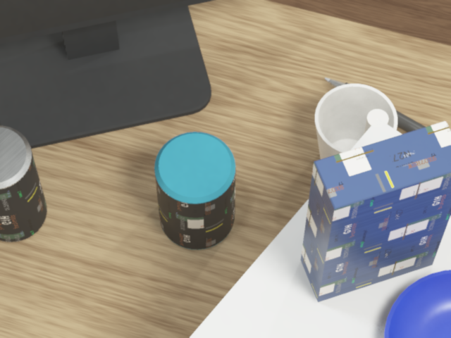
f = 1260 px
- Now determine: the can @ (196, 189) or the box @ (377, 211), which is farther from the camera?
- The can
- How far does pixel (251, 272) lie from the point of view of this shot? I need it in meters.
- Approx. 0.98 m
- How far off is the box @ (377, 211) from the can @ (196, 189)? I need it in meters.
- Approx. 0.31 m
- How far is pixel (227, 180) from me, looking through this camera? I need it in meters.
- Approx. 1.14 m
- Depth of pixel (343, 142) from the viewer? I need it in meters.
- Approx. 1.28 m
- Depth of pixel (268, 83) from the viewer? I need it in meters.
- Approx. 1.32 m
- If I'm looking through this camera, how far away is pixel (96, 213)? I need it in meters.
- Approx. 1.25 m
